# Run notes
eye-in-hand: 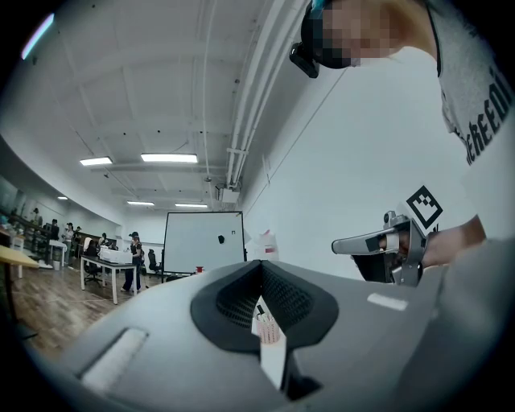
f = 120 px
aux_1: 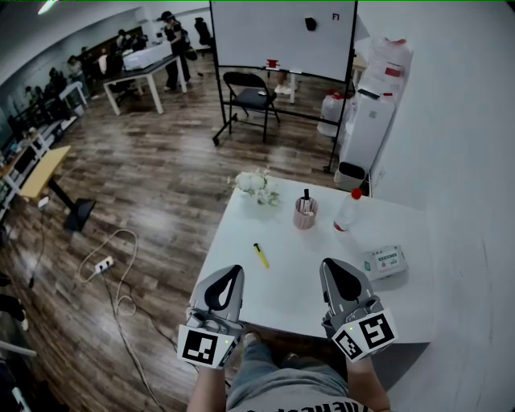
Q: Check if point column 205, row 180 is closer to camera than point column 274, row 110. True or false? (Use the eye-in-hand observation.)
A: False
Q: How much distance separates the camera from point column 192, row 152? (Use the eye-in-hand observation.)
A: Point column 192, row 152 is at a depth of 2.81 meters.
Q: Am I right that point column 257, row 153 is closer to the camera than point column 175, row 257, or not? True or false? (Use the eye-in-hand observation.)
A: False
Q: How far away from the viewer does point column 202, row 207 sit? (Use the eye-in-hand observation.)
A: The estimated depth of point column 202, row 207 from the camera is 5.00 meters.
